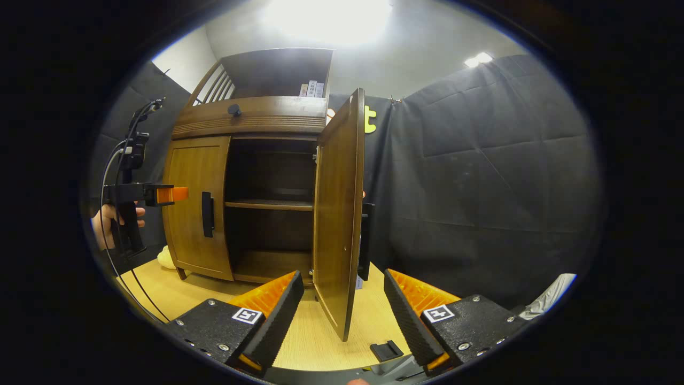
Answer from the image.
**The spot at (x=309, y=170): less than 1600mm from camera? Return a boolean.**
True

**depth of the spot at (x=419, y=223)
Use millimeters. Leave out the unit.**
793

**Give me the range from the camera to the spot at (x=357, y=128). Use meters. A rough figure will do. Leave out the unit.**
0.21

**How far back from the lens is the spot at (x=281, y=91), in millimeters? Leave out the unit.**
706

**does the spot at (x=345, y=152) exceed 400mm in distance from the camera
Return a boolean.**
False

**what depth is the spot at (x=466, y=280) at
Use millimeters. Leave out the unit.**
511

